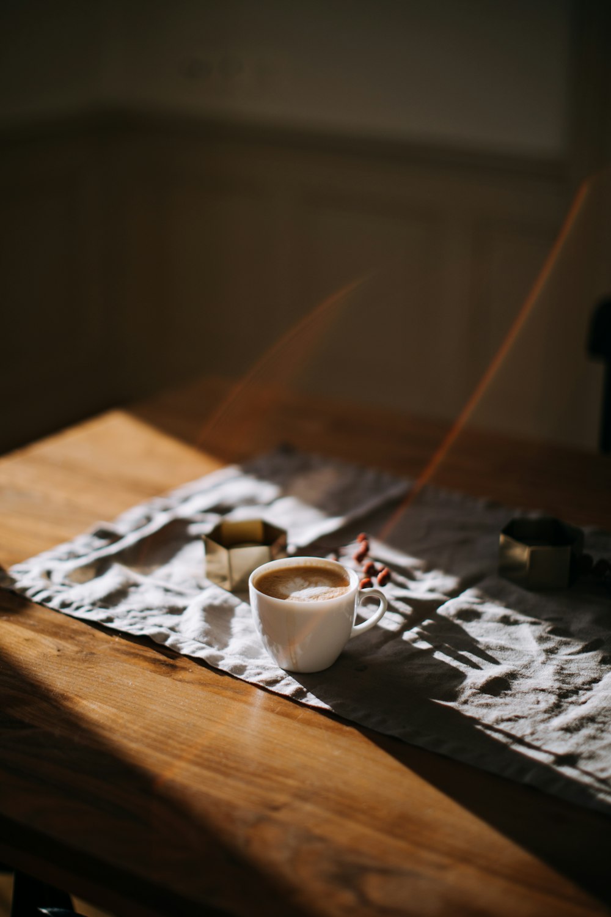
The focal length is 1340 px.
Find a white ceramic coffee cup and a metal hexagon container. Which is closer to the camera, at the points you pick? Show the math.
White ceramic coffee cup: at (308, 618), depth ≈ 100.6 cm
Metal hexagon container: at (539, 552), depth ≈ 114.5 cm
Depths: 100.6 < 114.5
Closer: white ceramic coffee cup
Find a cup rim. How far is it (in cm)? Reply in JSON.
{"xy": [308, 562], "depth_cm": 108.6}
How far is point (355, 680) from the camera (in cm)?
102.4
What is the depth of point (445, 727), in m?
0.974
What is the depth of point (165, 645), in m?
1.072
